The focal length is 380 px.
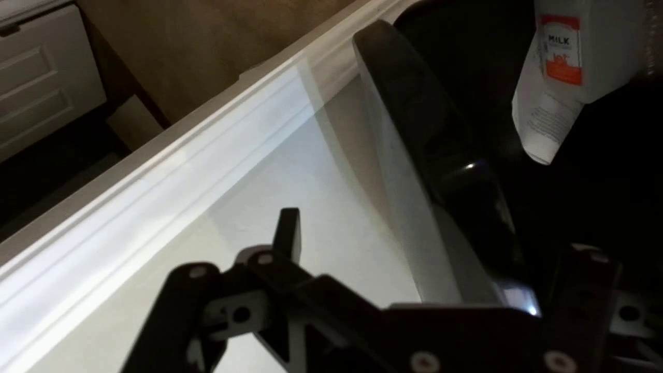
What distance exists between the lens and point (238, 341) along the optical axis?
14.41 inches

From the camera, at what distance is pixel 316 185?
0.429 m

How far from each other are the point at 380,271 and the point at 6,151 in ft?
6.084

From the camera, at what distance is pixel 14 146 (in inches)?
64.84

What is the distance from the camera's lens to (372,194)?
49.9 cm

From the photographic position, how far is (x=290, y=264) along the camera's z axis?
0.112 meters

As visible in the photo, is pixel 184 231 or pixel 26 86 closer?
pixel 184 231

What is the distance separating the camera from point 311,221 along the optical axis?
42.5 centimetres

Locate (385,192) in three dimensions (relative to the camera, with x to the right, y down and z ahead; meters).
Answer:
(0.071, 0.007, 0.519)

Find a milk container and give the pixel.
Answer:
[565,51]

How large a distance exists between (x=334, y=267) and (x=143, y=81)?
5.321 feet

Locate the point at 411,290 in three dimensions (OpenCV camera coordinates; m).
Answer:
(0.115, 0.155, 0.567)

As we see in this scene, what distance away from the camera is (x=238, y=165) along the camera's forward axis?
0.351m

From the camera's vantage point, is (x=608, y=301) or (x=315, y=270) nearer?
(x=608, y=301)

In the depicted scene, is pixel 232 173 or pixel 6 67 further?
pixel 6 67

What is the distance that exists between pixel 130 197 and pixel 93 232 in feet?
0.113

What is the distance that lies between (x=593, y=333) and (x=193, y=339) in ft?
0.276

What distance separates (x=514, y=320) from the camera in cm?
9.2
